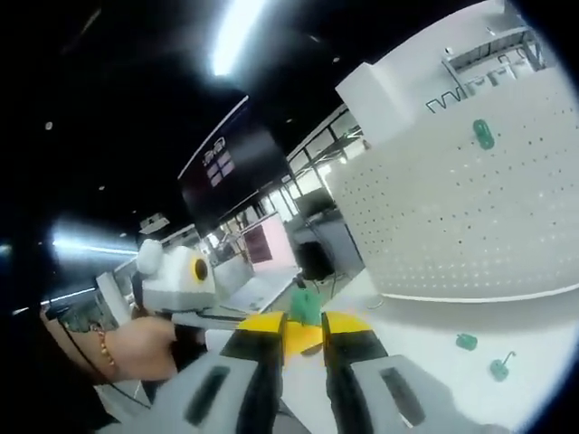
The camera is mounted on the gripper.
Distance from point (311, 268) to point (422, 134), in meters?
2.6 m
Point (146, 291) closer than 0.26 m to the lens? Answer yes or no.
yes
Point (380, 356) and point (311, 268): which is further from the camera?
point (311, 268)
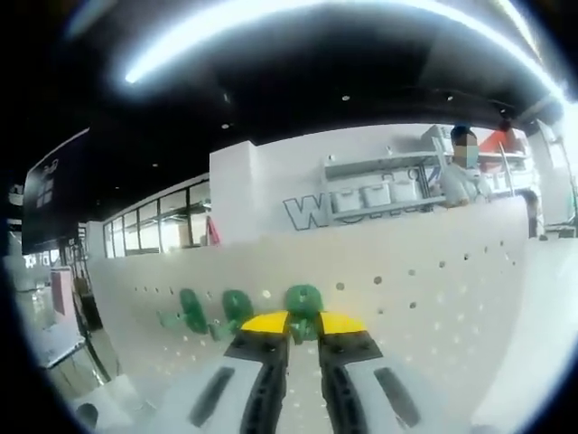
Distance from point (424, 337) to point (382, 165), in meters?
2.4 m
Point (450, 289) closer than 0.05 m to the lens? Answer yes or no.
no
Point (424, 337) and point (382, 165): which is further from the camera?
point (382, 165)
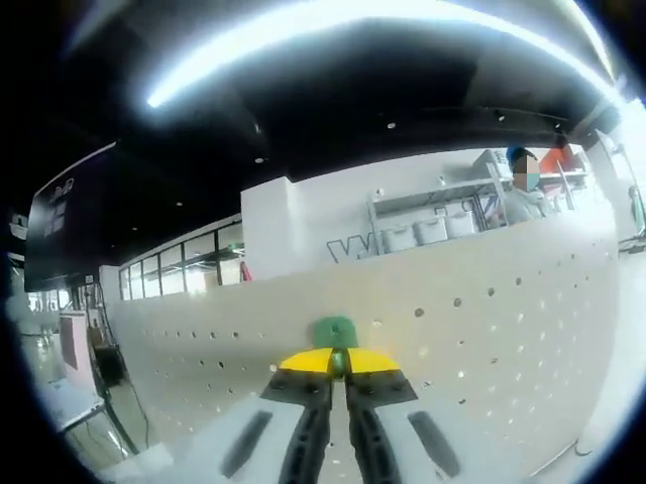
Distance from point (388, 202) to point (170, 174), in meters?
2.8 m
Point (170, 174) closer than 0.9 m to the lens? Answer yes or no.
no
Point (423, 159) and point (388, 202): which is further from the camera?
point (423, 159)
